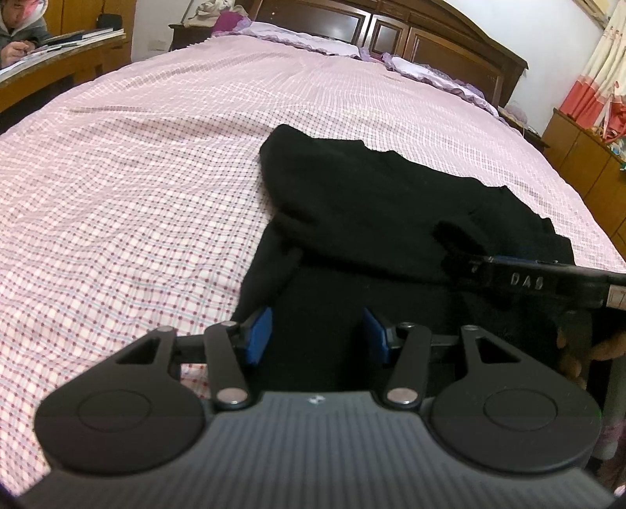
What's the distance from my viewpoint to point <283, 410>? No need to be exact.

0.06 m

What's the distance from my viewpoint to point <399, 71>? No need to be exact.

1.22 m

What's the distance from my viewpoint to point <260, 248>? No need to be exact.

0.19 m

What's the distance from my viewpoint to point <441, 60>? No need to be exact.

1.55 m

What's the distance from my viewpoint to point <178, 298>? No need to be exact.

0.16 m

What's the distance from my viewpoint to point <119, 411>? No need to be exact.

0.05 m

